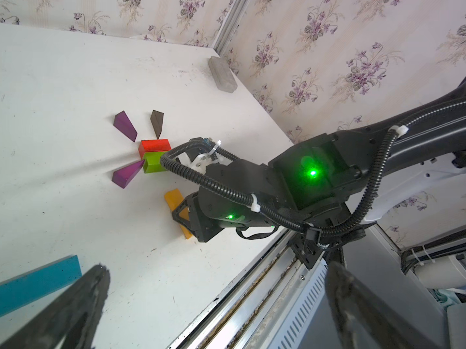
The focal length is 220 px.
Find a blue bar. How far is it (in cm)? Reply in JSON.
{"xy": [32, 286], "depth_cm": 26.6}
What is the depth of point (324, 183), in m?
0.242
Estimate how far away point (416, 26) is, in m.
0.595
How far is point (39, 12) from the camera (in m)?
0.546
